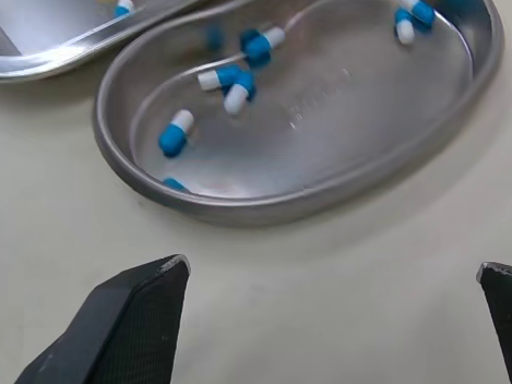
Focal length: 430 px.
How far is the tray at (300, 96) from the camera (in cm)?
17.1
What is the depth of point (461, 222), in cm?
15.8
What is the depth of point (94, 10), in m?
0.230
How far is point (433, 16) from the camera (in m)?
0.209
